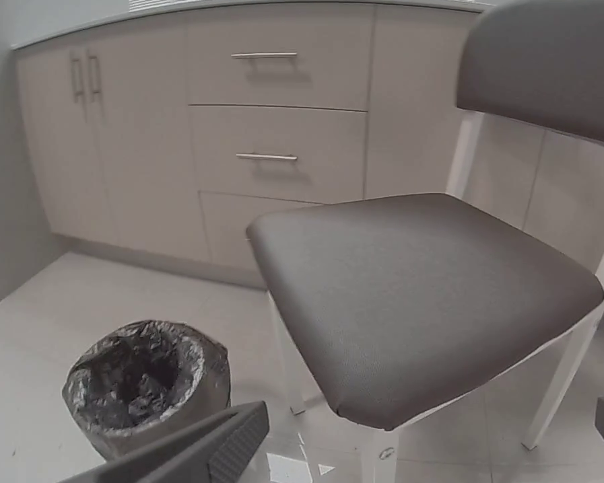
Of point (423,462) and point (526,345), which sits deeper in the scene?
point (423,462)
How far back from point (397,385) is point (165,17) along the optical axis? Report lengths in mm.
528 millimetres
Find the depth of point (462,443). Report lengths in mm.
591 millimetres
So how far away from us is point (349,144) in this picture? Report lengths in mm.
743 millimetres
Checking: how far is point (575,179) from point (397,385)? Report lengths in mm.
655 millimetres
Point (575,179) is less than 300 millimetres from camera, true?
no
